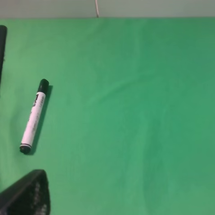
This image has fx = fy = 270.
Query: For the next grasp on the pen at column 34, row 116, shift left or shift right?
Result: Left
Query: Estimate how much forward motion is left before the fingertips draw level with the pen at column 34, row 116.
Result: 11.9 in
